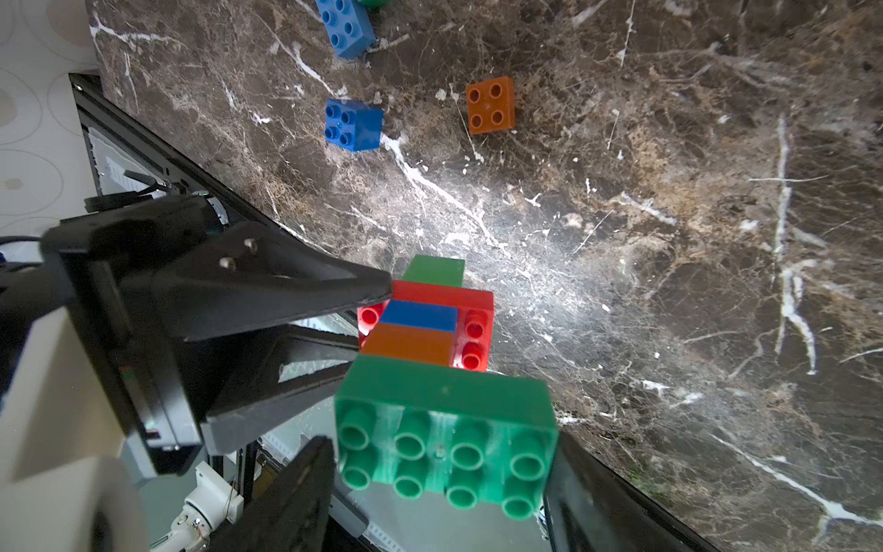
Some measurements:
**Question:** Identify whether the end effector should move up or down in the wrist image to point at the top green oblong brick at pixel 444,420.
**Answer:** up

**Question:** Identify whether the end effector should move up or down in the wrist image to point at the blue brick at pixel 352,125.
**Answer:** up

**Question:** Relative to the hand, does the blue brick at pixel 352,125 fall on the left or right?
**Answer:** left

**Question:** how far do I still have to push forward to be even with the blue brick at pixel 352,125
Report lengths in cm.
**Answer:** 22.2cm

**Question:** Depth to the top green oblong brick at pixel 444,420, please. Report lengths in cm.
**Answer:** 8.5cm

